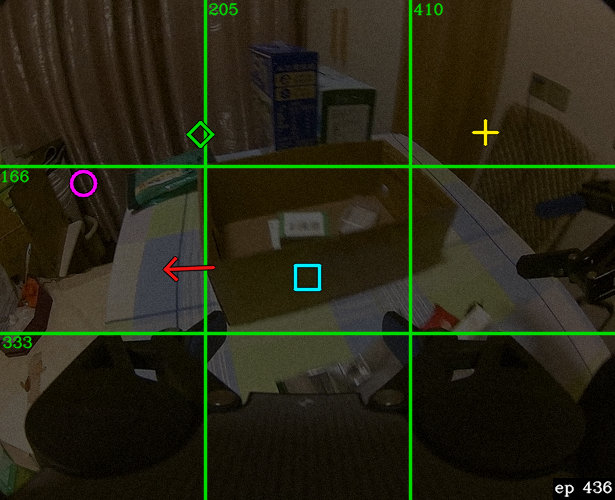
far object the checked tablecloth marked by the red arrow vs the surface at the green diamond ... the surface at the green diamond
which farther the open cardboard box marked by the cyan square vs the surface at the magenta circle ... the surface at the magenta circle
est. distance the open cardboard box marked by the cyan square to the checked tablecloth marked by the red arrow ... 25.1 cm
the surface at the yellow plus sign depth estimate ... 92.4 cm
